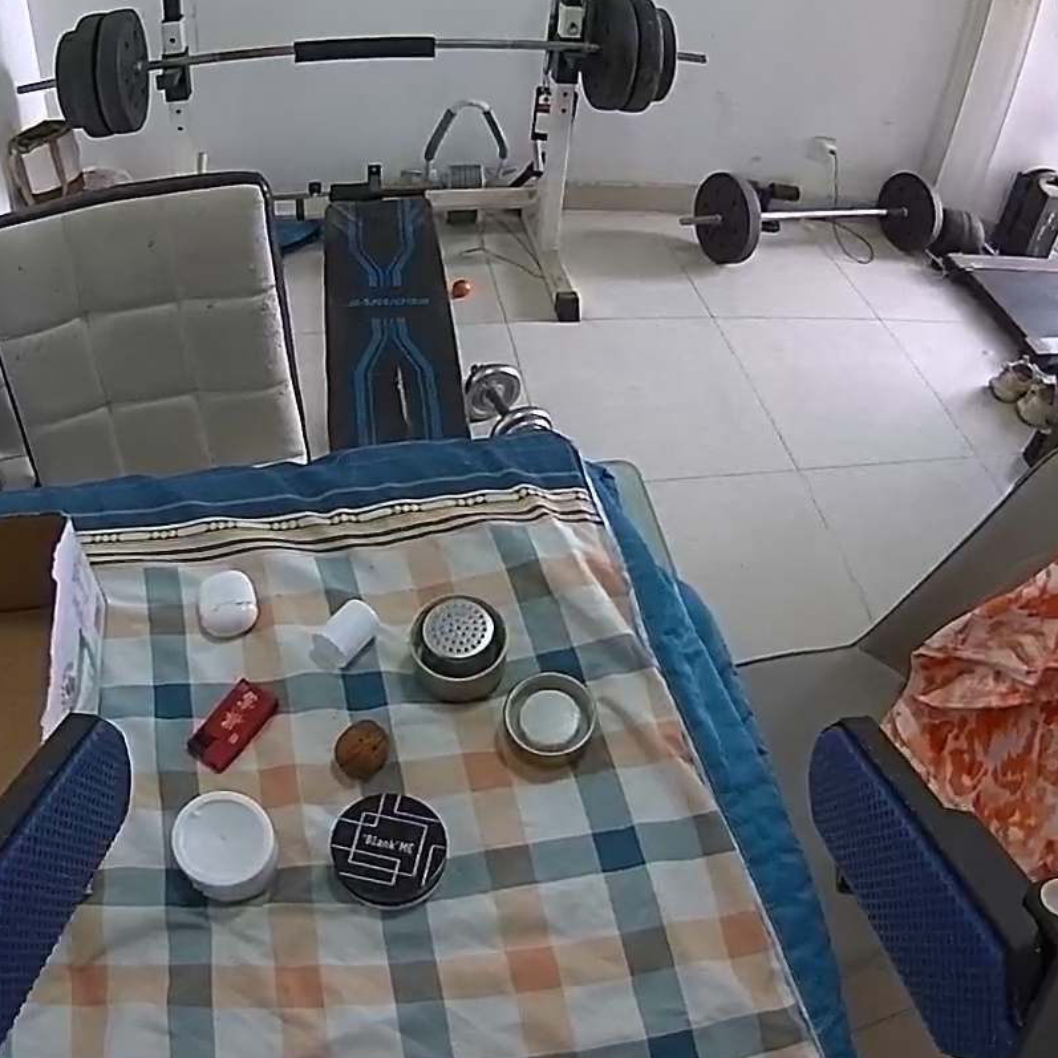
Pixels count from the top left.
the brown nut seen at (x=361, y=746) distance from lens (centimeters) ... 53.4
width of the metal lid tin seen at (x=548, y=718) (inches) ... 2.6
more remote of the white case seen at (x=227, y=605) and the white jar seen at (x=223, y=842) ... white case
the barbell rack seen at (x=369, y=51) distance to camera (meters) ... 1.731
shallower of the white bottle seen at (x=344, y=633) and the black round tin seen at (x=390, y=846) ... black round tin
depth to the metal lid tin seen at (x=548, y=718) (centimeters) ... 55.9
